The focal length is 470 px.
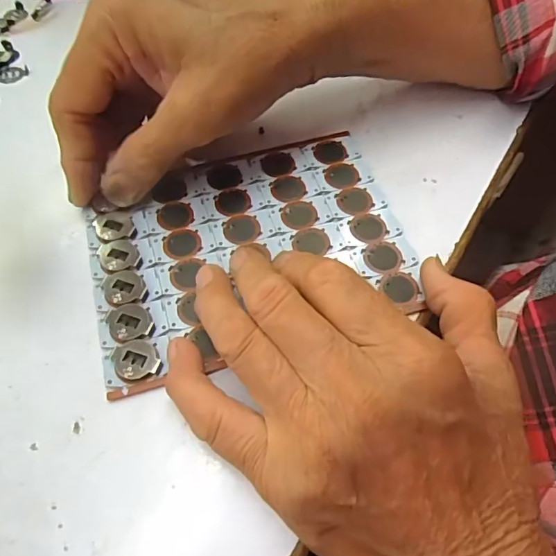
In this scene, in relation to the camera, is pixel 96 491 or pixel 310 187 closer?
pixel 96 491

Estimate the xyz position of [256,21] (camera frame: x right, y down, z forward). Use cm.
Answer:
(-0.9, -11.0, 20.1)

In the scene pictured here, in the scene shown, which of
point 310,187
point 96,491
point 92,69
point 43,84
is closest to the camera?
point 96,491

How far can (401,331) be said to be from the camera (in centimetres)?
15.8

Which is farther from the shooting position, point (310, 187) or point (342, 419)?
point (310, 187)

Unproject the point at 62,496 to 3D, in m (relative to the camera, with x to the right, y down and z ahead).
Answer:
(-0.080, 0.081, 0.175)

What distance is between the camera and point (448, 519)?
15.2 cm

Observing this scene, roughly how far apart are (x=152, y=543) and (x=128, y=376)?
0.06m

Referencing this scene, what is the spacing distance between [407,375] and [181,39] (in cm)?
16.1

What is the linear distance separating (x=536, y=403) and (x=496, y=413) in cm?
5.5

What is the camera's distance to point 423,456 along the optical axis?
0.489 feet

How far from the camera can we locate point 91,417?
7.49 inches

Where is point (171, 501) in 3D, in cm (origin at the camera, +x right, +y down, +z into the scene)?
(-3.9, 8.3, 17.5)

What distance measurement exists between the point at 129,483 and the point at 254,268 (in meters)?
0.10

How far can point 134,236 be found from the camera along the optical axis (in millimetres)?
233

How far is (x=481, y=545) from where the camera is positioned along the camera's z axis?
0.497 ft

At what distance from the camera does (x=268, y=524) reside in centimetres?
17.0

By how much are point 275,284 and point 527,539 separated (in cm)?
11.8

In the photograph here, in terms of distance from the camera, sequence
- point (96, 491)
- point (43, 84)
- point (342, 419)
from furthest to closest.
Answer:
point (43, 84)
point (96, 491)
point (342, 419)

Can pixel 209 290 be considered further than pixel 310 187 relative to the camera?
No

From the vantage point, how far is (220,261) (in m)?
0.23

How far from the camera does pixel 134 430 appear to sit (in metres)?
0.19

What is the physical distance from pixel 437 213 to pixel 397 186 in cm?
2.6
